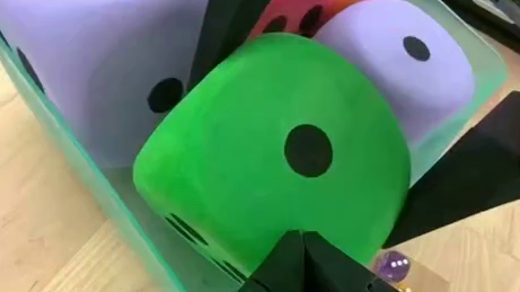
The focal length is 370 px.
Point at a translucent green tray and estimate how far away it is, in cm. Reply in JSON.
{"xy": [199, 285], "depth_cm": 17.3}
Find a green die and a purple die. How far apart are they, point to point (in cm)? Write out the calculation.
Green die: at (274, 155), depth: about 11.2 cm
Purple die: at (98, 32), depth: about 11.8 cm
Difference across the image: about 7.0 cm
Depth difference = 11.8 - 11.2 = 0.6 cm
Total distance = sqrt(difference across the image^2 + depth difference^2) = sqrt(7.0^2 + 0.6^2) = 7.0 cm
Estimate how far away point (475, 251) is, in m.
0.208
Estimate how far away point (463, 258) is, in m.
0.205
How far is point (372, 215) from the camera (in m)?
0.119
